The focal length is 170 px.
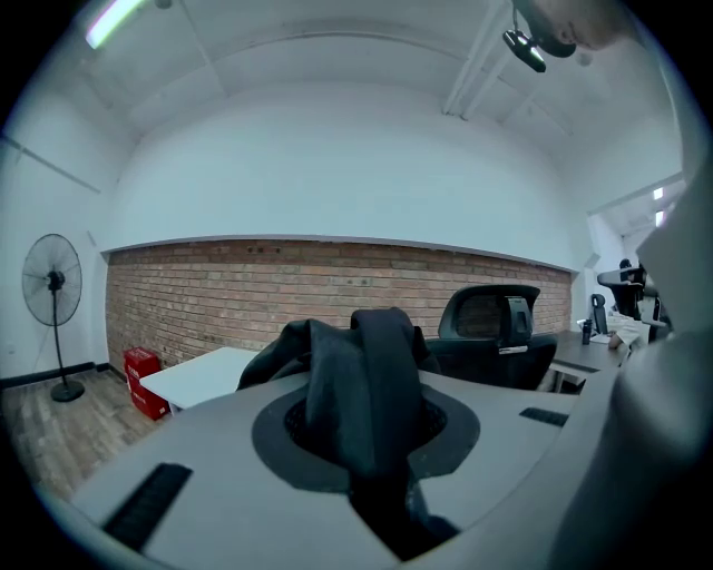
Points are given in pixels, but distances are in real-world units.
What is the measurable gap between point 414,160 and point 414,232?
53.0cm

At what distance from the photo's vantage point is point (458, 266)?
3.363 feet

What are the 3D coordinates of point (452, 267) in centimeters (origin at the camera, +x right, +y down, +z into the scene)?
(62.7, -10.9, 102.1)

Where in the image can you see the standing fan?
(52,284)

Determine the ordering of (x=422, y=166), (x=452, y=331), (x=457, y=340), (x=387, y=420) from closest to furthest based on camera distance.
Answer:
(x=387, y=420) < (x=457, y=340) < (x=452, y=331) < (x=422, y=166)

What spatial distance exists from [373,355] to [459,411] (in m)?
0.04

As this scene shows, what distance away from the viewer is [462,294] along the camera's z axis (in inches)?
16.39

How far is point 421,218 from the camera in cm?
90.8

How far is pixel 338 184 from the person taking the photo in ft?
2.91

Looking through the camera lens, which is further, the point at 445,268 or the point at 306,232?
the point at 445,268

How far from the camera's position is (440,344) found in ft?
1.21

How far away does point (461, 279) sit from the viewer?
101.8cm

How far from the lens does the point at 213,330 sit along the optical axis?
881 millimetres

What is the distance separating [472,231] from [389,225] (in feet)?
1.86

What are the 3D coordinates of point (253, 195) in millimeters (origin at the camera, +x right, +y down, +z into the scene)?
(-627, -537, 850)

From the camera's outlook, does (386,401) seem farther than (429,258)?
No

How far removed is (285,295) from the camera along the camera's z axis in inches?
36.87

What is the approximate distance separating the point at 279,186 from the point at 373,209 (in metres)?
0.58
